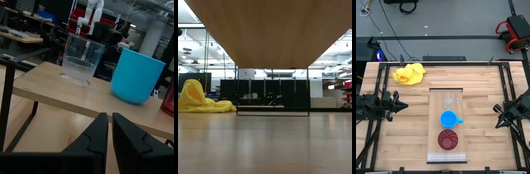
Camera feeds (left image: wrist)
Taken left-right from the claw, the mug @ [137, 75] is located 65 millimetres to the right.
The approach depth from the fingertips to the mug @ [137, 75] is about 206 millimetres.
